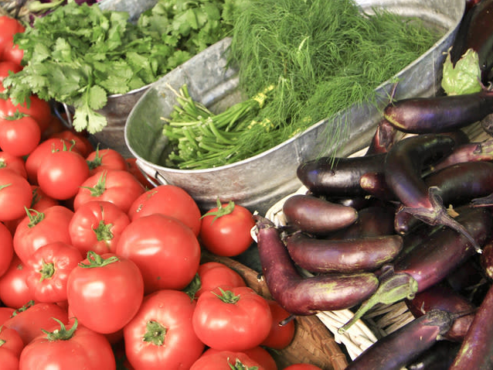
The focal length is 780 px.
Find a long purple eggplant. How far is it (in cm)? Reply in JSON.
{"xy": [302, 286], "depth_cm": 77.8}
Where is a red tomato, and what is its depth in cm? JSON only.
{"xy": [161, 251], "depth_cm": 84.0}
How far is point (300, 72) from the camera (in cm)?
104.4
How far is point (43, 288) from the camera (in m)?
0.869
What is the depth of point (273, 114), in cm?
103.3
